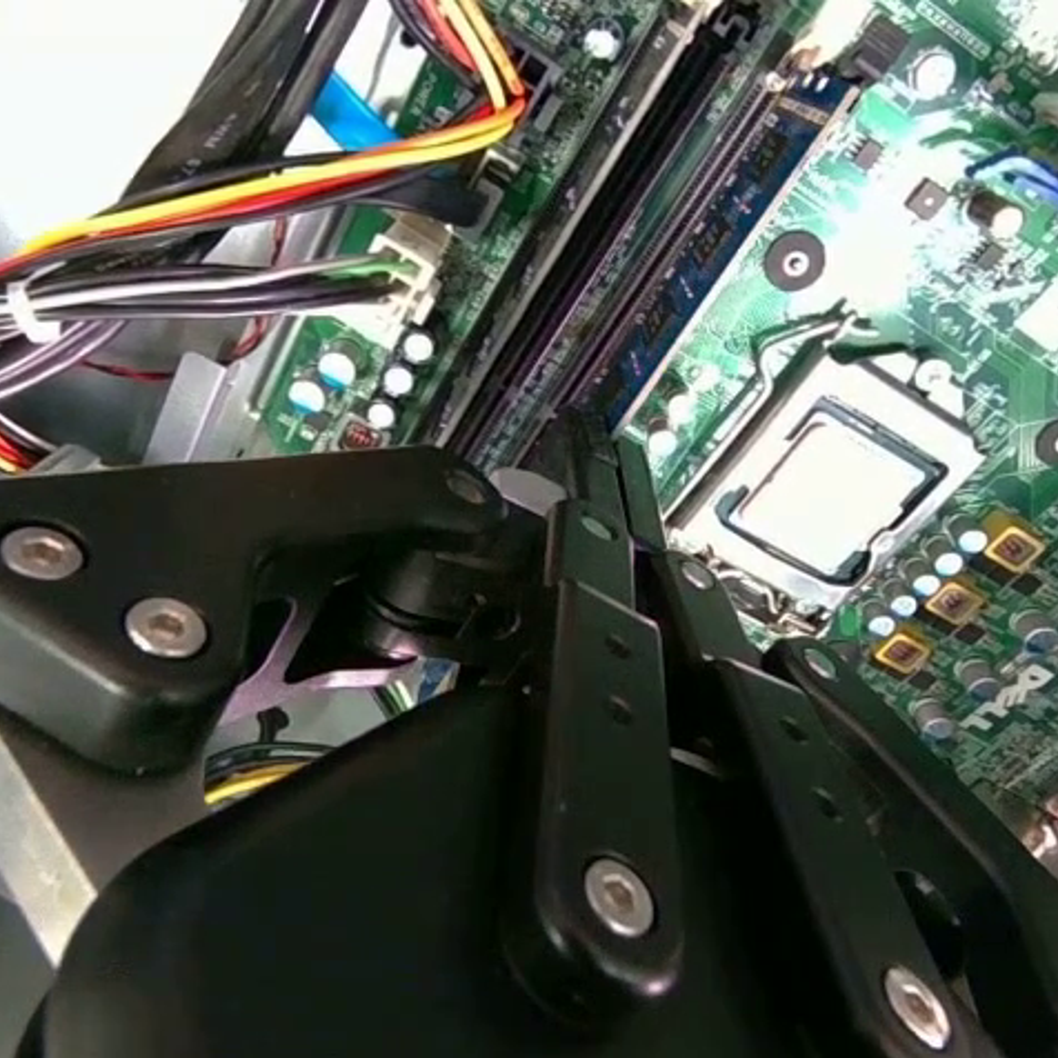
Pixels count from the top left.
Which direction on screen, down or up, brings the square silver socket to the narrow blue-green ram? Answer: up
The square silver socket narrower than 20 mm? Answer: no
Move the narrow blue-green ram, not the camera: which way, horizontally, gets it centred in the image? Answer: left
